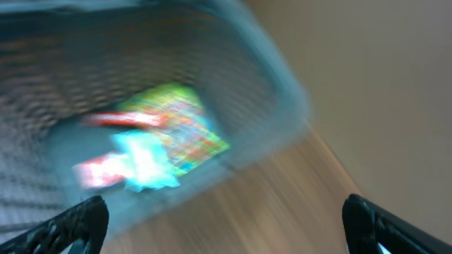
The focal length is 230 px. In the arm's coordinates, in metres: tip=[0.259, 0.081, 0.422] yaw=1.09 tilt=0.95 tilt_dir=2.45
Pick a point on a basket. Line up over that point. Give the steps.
Basket: pixel (83, 57)
Spot straight below the gripper: (163, 233)
Error right in the image ≈ -0.172 m
Error up in the image ≈ 0.251 m
Image right, in the arm's axes = (cos(yaw), sin(yaw)) = (cos(1.09), sin(1.09)) = (0.462, 0.887)
Image up, in the arm's axes = (-sin(yaw), cos(yaw)) = (-0.887, 0.462)
Move = error right * image right + error up * image up = -0.172 * (0.462, 0.887) + 0.251 * (-0.887, 0.462) = (-0.302, -0.037) m
Goal = tip + move = (0.259, 0.081) + (-0.302, -0.037) = (-0.043, 0.044) m
Distance to move = sqrt((-0.302)^2 + (-0.037)^2) = 0.304 m
Lined up before moving (within 0.02 m)? 0.304 >= 0.02, so no
